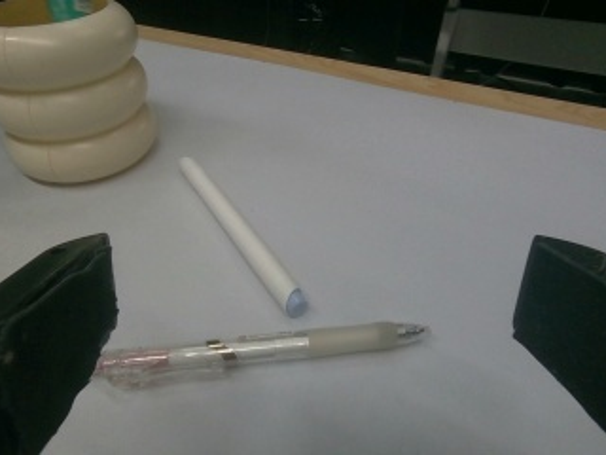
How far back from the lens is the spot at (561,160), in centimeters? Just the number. 30.4
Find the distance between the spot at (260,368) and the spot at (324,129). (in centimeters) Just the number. 21.2
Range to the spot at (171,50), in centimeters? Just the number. 47.1
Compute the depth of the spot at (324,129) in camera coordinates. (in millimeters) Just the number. 331
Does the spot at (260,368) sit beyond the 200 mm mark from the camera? Nope
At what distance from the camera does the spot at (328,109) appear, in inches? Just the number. 14.1
